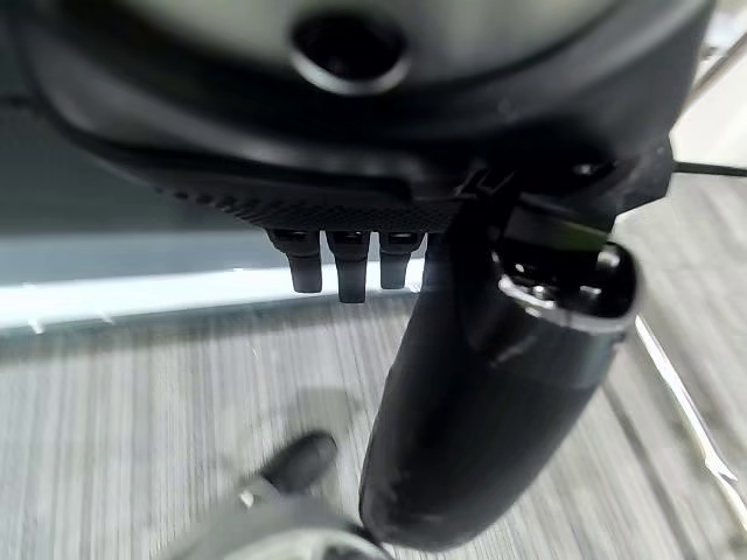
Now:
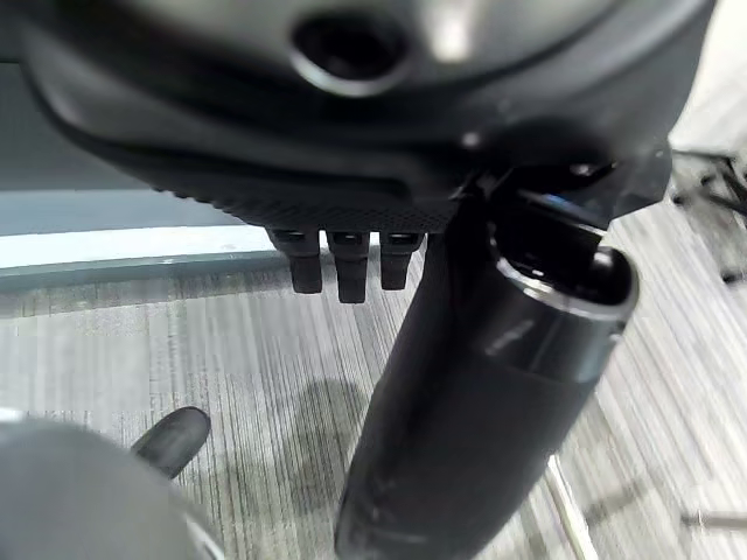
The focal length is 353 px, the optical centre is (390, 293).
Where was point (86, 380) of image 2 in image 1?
[290, 399]
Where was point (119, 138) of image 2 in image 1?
on the gripper
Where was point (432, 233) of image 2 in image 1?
on the gripper
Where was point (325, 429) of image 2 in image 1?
hidden
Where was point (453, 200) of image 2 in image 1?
on the gripper
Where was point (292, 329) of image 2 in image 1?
hidden
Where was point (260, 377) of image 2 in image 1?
hidden
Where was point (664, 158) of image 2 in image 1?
on the gripper
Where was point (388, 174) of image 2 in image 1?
on the gripper
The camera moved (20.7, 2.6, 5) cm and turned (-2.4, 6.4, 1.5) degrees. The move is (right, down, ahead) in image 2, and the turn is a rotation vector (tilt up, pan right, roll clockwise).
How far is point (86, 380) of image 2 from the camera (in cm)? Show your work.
Match in image 1: (290, 399)
Lens distortion: small
Corrected for the turn = (290, 399) rotated by (2.4, -6.4, -1.5) degrees = (250, 390)
Parallax in x = 250 - 86 = 164 px
Pixels from centre = 250 - 390 = -140 px
Depth = (focal length * move right - pixels from centre * move ahead) / parallax = (353 * 20.7 - (-140) * 5) / 164 = (7307.1 - (-700)) / 164 = 8007.1 / 164 = 48.8 cm
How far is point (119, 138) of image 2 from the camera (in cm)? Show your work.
Match in image 1: it moves with the camera, so can't triangulate
Depth by eye: about 5.1 cm
